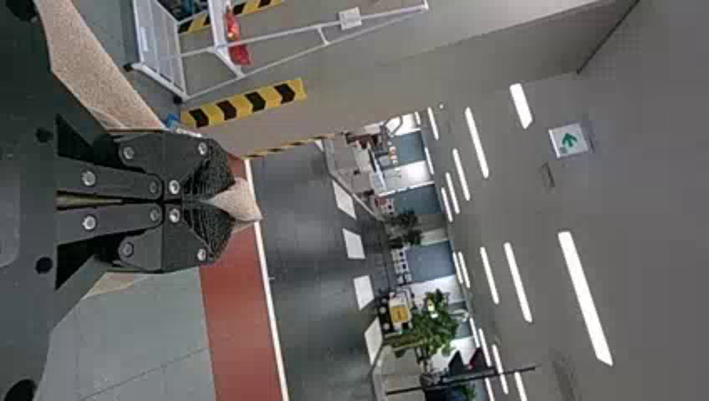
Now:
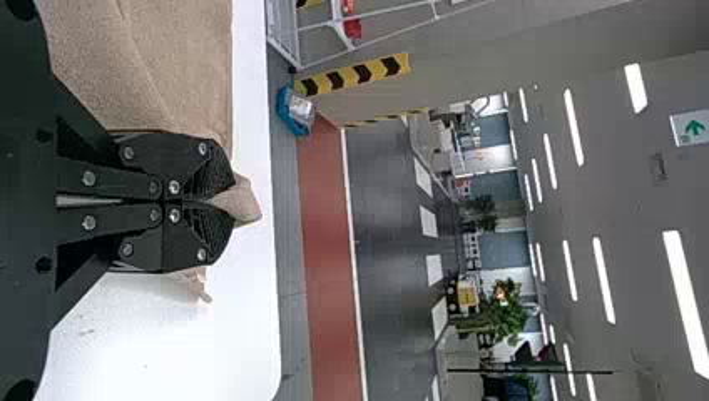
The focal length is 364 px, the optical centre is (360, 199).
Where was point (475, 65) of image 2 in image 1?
[372, 90]
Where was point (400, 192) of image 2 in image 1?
[320, 219]
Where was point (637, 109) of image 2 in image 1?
[525, 124]
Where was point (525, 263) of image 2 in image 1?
[451, 271]
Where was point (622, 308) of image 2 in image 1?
[536, 306]
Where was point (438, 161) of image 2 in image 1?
[358, 182]
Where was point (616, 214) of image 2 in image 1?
[520, 220]
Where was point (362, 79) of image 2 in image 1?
[256, 107]
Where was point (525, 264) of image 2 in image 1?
[451, 273]
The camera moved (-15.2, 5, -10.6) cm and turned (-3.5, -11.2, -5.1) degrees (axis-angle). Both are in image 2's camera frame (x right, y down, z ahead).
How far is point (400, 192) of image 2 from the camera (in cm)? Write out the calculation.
Same point in image 1: (320, 219)
Lens distortion: small
With the camera's turn undone = (320, 219) rotated by (3.5, 11.2, 5.1) degrees = (391, 196)
Shift in x = 391 − 400 = -9 px, too small to triangulate
Estimated depth ≈ 533.5 cm
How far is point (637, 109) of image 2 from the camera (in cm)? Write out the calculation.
Same point in image 1: (525, 124)
Lens distortion: small
With the camera's turn undone = (525, 124) rotated by (3.5, 11.2, 5.1) degrees = (632, 110)
Shift in x = 632 − 637 = -5 px, too small to triangulate
Estimated depth ≈ 350.7 cm
